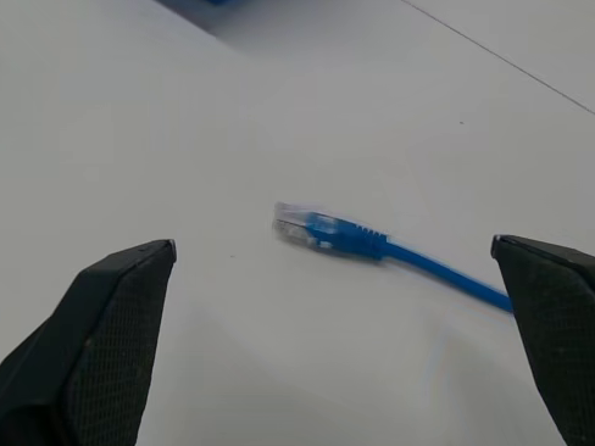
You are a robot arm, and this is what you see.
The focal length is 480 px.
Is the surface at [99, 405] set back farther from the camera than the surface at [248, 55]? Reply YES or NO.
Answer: NO
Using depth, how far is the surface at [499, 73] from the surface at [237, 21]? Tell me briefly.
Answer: Around 138 mm, point to point.
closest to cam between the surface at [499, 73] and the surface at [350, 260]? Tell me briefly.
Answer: Closer: the surface at [350, 260]
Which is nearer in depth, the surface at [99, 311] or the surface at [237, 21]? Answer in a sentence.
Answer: The surface at [99, 311] is closer.
